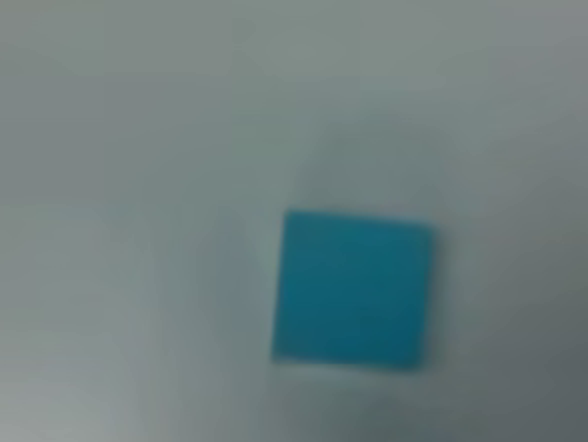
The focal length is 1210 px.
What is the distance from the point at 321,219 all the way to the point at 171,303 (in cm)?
6.2

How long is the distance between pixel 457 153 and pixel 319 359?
0.296 feet

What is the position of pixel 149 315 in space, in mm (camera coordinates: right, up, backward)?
(-44, -29, -371)

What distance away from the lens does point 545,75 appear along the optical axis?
0.393 m

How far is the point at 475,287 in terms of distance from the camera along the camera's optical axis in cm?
37.7

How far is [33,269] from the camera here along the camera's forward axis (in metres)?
0.373

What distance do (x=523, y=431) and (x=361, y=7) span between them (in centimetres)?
14.2

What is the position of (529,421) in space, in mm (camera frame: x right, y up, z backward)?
(69, -59, -369)

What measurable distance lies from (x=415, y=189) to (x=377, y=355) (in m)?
0.069

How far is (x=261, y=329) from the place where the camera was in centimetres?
37.2

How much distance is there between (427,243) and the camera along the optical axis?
0.338m

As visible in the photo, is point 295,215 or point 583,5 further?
point 583,5

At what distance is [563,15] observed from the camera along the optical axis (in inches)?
15.66

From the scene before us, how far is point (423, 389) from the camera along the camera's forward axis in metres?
0.370

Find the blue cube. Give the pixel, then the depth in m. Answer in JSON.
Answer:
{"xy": [353, 289], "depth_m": 0.336}

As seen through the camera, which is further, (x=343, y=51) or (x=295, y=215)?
(x=343, y=51)

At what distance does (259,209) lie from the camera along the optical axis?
1.246 feet

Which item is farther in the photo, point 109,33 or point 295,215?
point 109,33
